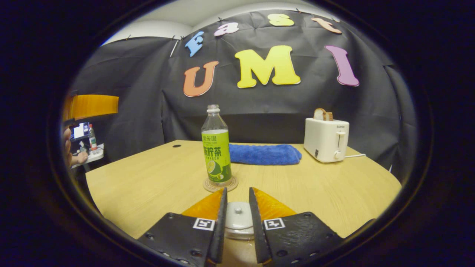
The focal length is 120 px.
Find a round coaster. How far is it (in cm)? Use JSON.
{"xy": [210, 187], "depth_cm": 25.6}
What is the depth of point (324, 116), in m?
0.376
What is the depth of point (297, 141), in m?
0.567
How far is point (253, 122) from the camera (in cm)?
62.7
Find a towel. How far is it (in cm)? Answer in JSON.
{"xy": [281, 154], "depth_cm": 42.5}
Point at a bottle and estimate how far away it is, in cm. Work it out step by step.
Position in the image: (215, 134)
Opposite edges: (203, 146), (228, 144)
Apparent size = √((228 − 203)² + (146 − 144)²) = 25 px
Actual size ≈ 5.4 cm
Depth = focal length × actual size ÷ apparent size = 120 × 5.4 ÷ 25 = 25.9 cm
